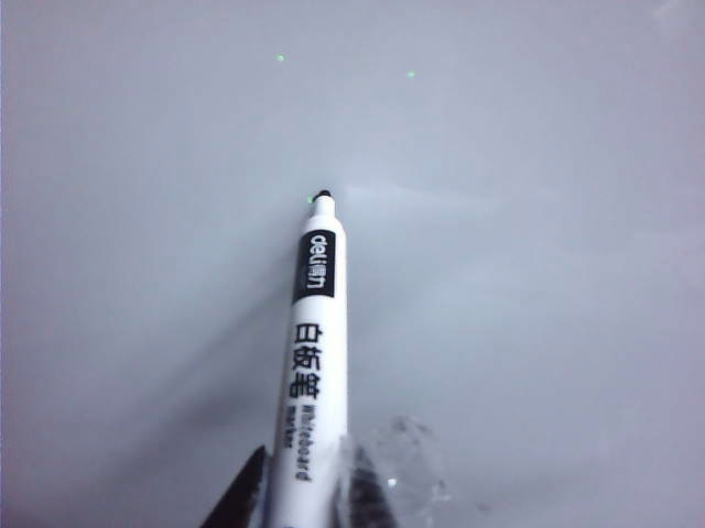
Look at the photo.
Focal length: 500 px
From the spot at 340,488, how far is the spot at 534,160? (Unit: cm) approx 10.8 centimeters
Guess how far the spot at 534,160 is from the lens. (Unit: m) The depth is 0.148 meters.
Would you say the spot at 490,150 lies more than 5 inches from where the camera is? Yes
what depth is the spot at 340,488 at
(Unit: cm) Its depth is about 8.6 centimeters.
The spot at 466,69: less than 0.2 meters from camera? Yes
